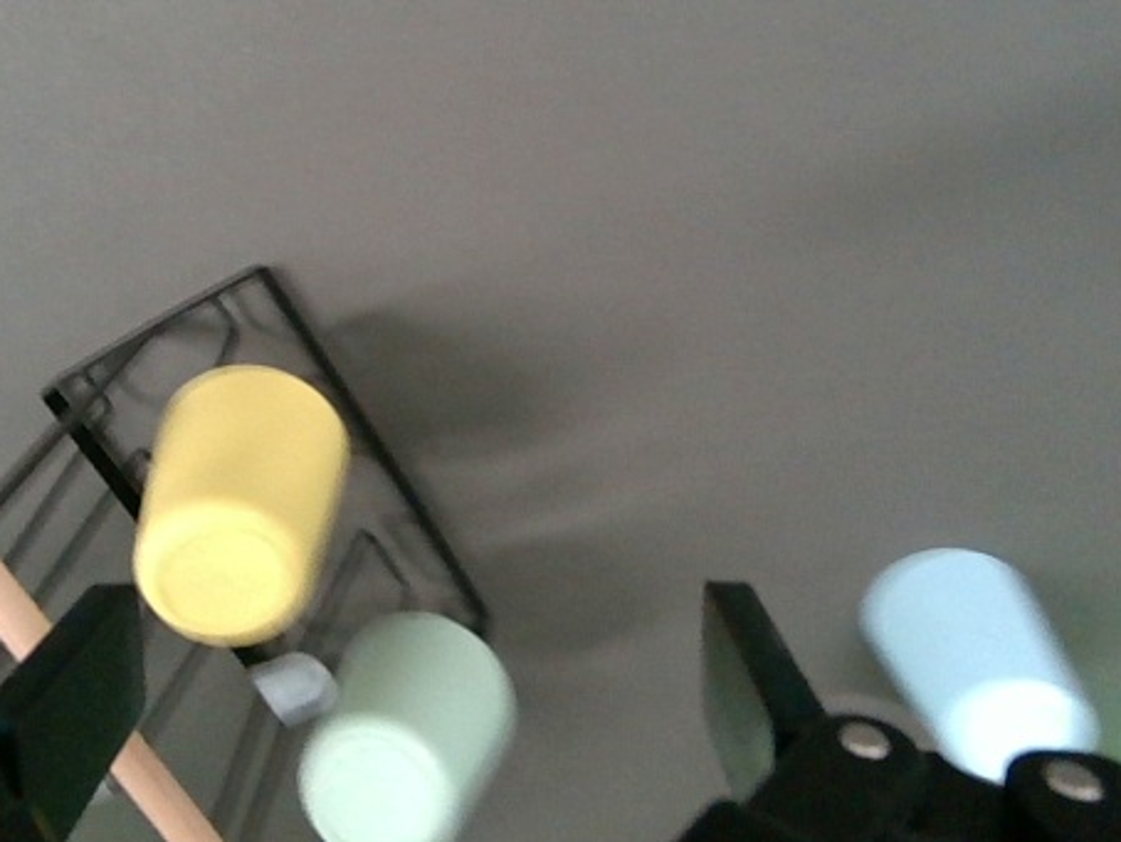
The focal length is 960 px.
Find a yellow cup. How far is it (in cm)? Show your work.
Location: (253, 443)
Endpoints: (148, 482), (330, 528)
Span in the image = √((330 - 148)² + (528 - 482)²) = 188 px
Physical span ≈ 6.7 cm
Depth = focal length × physical span / span in the image = 960 × 6.7 / 188 = 34.2 cm
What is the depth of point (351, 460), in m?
0.475
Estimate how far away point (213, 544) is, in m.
0.313
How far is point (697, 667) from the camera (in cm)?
51.0
